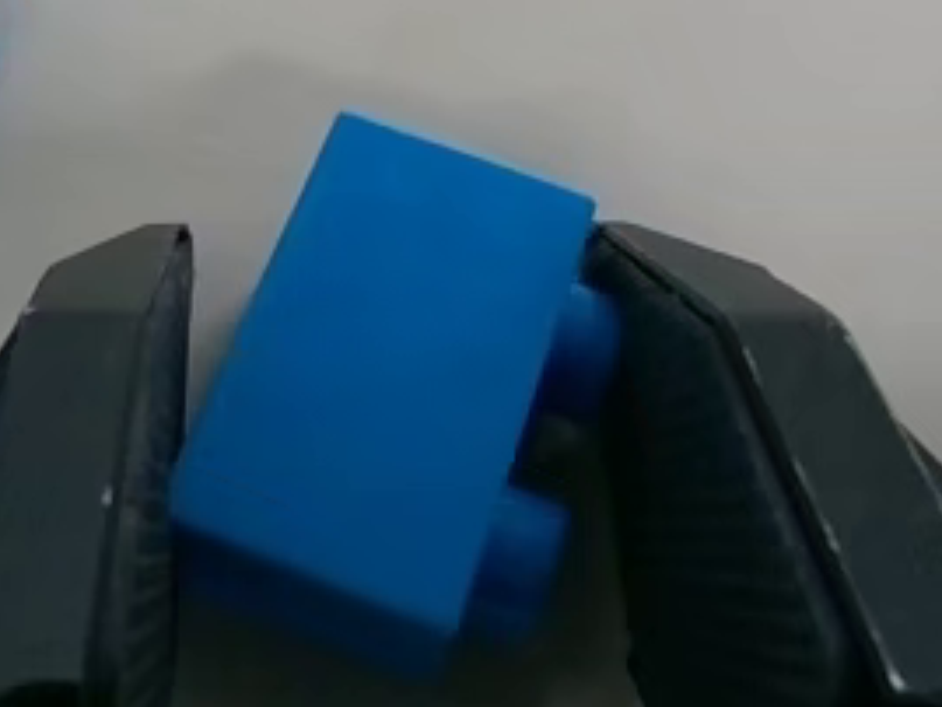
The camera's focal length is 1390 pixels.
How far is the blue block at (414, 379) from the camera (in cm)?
9.6
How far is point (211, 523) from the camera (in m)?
0.08
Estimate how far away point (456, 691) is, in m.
0.09
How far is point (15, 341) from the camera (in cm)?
8.1
